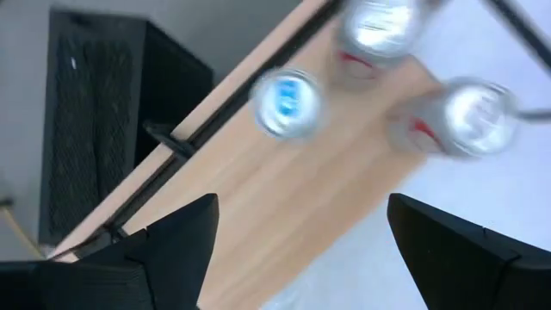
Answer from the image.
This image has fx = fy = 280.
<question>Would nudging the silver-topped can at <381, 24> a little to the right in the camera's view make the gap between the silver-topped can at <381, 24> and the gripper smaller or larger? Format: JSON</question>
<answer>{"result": "larger"}</answer>
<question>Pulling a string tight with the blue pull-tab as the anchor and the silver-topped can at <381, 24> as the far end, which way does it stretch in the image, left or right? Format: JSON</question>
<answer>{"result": "right"}</answer>
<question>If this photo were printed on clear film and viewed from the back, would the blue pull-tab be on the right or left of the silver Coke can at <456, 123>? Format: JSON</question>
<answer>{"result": "right"}</answer>
